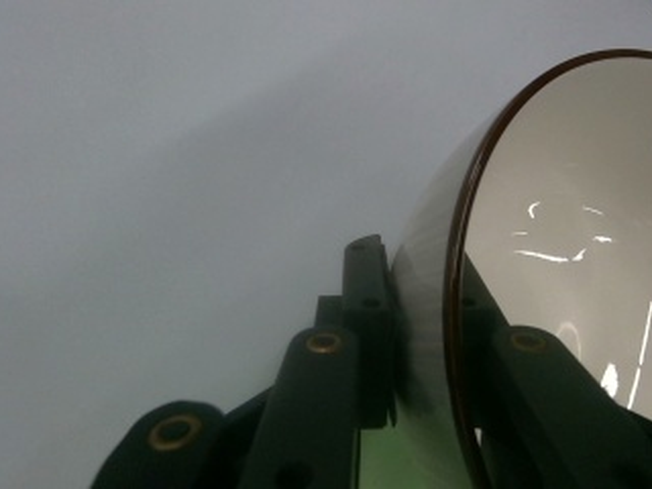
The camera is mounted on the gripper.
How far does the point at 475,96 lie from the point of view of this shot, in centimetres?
~18.9 centimetres
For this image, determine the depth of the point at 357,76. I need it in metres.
~0.172 metres
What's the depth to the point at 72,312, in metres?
~0.120 metres
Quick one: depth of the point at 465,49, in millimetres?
~195 millimetres
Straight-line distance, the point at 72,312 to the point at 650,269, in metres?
~0.149 metres
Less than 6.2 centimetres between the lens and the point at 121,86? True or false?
False
